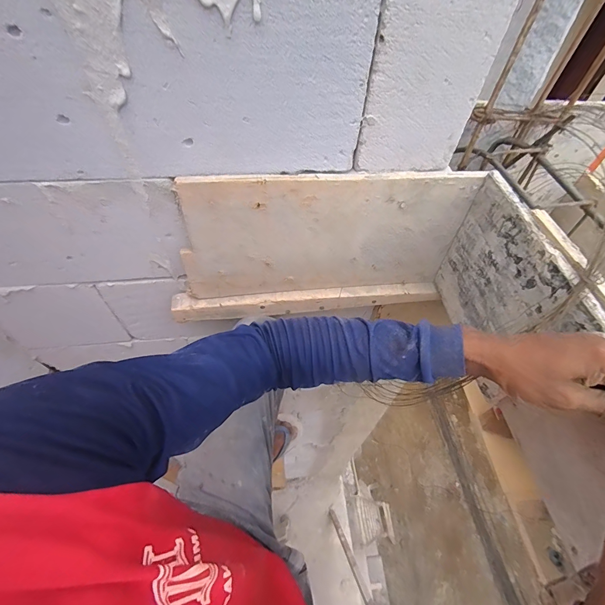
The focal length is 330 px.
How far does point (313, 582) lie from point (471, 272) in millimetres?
2351

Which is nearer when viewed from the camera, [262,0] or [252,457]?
[262,0]

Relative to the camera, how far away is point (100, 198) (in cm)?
45.2

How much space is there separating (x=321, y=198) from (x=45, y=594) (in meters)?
0.45

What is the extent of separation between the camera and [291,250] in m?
0.55

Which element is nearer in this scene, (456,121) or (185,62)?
(185,62)

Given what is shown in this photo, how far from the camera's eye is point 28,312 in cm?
62.3

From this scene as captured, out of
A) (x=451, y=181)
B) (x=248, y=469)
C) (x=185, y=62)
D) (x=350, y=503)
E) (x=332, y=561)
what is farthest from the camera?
(x=350, y=503)

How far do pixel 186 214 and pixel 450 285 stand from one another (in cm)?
45.2

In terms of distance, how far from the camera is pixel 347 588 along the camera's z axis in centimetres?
199.8

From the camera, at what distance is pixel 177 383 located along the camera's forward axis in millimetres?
276

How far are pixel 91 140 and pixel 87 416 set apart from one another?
0.34m

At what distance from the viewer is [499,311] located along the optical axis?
464 mm

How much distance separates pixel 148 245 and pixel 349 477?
8.629ft

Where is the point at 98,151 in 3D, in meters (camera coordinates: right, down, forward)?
(-0.248, -0.184, 0.400)

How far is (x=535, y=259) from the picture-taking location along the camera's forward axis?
0.39 meters

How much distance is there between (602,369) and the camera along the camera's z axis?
0.27 m

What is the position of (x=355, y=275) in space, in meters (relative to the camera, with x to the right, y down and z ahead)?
(0.099, -0.051, 0.619)

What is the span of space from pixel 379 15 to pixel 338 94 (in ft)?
0.25

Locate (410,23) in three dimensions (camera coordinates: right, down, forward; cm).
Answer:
(10.9, -28.1, 33.2)

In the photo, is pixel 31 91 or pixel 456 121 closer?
pixel 31 91

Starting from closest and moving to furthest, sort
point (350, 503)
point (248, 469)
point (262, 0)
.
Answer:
point (262, 0)
point (248, 469)
point (350, 503)

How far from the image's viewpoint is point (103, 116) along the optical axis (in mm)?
365
